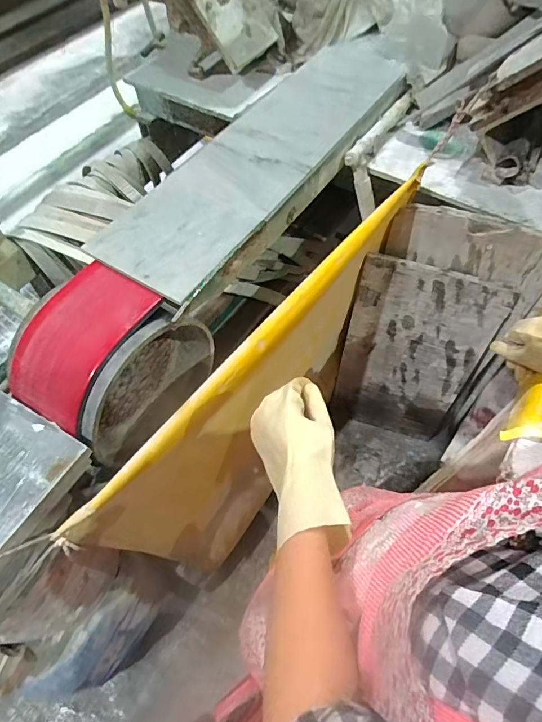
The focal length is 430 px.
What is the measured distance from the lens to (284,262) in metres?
1.01

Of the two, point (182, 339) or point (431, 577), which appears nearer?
point (431, 577)

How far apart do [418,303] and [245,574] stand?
80.7 cm

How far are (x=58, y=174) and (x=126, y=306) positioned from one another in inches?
69.96

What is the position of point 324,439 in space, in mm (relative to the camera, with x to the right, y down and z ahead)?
(51, 75, 406)

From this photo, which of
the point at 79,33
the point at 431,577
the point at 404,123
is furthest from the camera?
the point at 79,33

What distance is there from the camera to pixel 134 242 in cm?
64.9

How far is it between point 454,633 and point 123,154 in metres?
1.36

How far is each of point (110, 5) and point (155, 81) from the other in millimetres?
1311

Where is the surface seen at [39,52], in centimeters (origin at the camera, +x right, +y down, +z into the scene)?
(-117.1, -156.4, 216.8)

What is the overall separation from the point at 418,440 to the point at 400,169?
2.600 ft

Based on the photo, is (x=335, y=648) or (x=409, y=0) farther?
(x=409, y=0)

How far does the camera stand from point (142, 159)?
1.25m

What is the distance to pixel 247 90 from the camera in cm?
102.1

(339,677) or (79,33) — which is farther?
(79,33)

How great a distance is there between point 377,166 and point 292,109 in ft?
0.65

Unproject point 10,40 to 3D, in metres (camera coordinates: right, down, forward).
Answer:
(-1.270, -1.564, 2.088)

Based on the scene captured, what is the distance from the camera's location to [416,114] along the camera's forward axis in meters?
0.89

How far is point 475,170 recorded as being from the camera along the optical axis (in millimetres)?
839

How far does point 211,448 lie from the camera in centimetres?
82.3

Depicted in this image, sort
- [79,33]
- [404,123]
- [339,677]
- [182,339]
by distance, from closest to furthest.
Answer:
[339,677]
[182,339]
[404,123]
[79,33]

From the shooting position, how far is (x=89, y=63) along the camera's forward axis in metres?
2.29

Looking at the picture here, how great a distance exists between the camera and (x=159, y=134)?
125.8 centimetres
